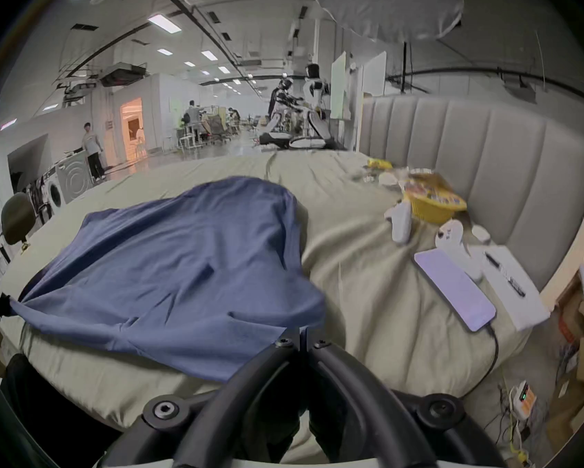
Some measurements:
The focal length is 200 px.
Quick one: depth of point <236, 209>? 0.385 meters.
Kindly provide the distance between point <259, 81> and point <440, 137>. 7.256 meters.
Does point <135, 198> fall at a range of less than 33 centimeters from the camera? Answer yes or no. No.
